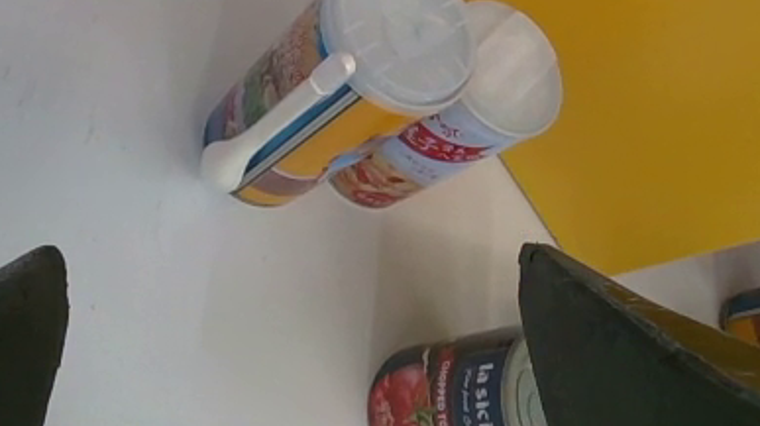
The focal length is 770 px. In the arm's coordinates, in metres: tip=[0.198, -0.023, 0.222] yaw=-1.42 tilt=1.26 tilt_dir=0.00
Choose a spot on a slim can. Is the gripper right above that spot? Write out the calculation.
Slim can: pixel (389, 18)
Spot straight below the gripper: (85, 368)
Error right in the image ≈ 0.074 m
Error up in the image ≈ 0.116 m
Image right, in the arm's axes = (cos(yaw), sin(yaw)) = (cos(-1.42), sin(-1.42)) = (0.150, -0.989)
Image up, in the arm's axes = (-sin(yaw), cos(yaw)) = (0.989, 0.150)
Move = error right * image right + error up * image up = 0.074 * (0.150, -0.989) + 0.116 * (0.989, 0.150) = (0.126, -0.056) m
Target = tip + move = (0.198, -0.023) + (0.126, -0.056) = (0.324, -0.079) m
Distance to move = sqrt(0.126^2 + (-0.056)^2) = 0.138 m
Lined up (within 0.02 m)? 0.138 >= 0.02, so no
